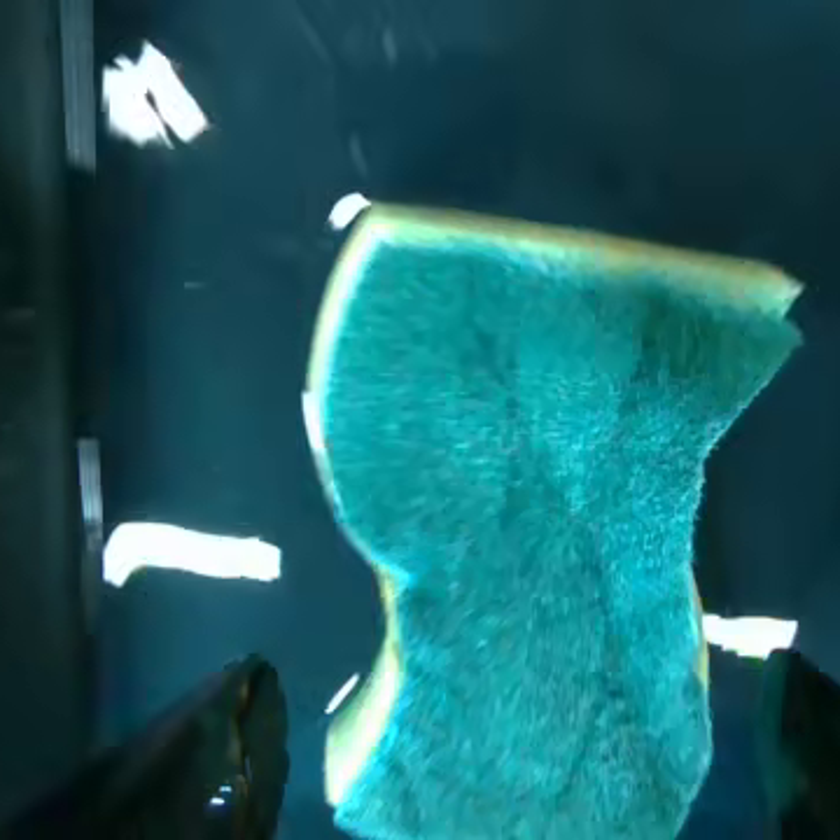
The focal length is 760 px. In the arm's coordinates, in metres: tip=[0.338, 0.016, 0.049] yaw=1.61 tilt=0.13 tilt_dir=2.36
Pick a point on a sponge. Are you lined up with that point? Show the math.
Sponge: pixel (533, 514)
Going straight down, the gripper lands at: (500, 574)
Error right in the image: about 0.004 m
Error up in the image: about 0.011 m
Image right, in the arm's axes = (cos(yaw), sin(yaw)) = (cos(1.61), sin(1.61)) = (-0.039, 0.999)
Image up, in the arm's axes = (-sin(yaw), cos(yaw)) = (-0.999, -0.039)
Move = error right * image right + error up * image up = 0.004 * (-0.039, 0.999) + 0.011 * (-0.999, -0.039) = (-0.011, 0.004) m
New position = tip + move = (0.338, 0.016) + (-0.011, 0.004) = (0.327, 0.020) m
Length of the move = sqrt((-0.011)^2 + 0.004^2) = 0.012 m
Lined up (within 0.02 m)? 0.012 < 0.02, so yes
